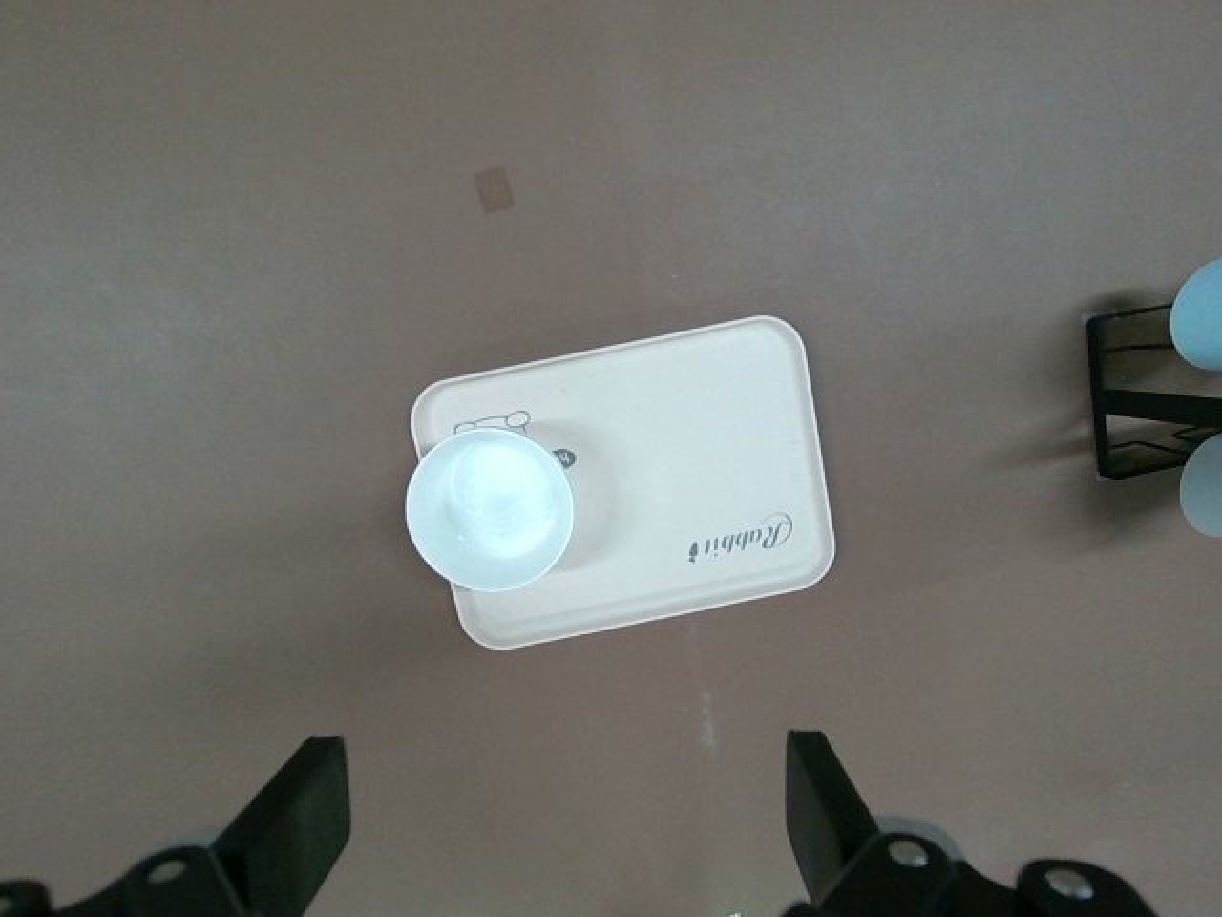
- breadth of the white bowl located at 489,495 (m): 0.120
- the white bowl located at 489,495 range from camera (m): 0.566
